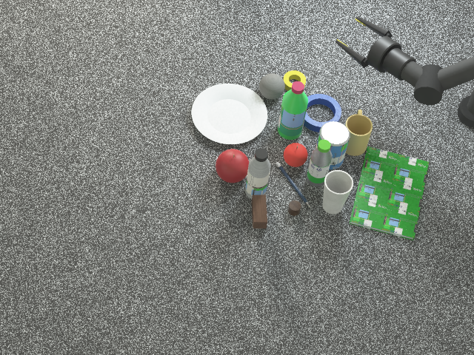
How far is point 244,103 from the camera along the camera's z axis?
2.651 metres

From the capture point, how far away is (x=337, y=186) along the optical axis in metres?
2.474

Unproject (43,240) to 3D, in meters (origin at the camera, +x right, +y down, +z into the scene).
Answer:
(-0.450, 0.147, 2.394)

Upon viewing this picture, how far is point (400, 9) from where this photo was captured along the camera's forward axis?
9.440 feet

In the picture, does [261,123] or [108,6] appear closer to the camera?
[261,123]

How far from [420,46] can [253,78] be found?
0.477 m

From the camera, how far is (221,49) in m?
2.752

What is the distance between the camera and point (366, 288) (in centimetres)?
238.4

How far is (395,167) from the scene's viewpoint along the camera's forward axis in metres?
2.565

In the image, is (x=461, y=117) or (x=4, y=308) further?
(x=461, y=117)

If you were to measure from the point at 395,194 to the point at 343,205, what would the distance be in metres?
0.140

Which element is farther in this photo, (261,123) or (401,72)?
(261,123)

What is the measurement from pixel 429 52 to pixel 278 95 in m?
0.465

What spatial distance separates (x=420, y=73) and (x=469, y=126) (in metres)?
0.331

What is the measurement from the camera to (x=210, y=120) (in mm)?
2614

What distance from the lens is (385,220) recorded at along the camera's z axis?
8.130 feet

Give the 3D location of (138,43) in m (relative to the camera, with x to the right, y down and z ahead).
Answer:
(-0.264, -0.358, 2.744)
